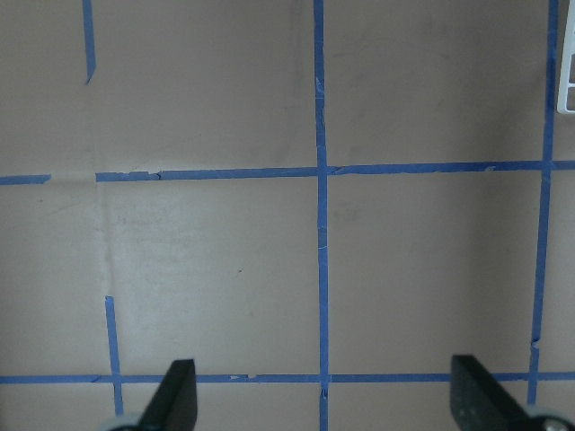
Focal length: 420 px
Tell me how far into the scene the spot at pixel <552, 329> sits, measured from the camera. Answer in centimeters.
47 cm

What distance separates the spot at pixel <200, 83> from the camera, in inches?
18 in

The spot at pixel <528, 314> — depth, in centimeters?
47 cm

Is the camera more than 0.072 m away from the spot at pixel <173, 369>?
yes

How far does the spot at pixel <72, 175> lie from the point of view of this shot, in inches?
18 in

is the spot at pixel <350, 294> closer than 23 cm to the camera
no

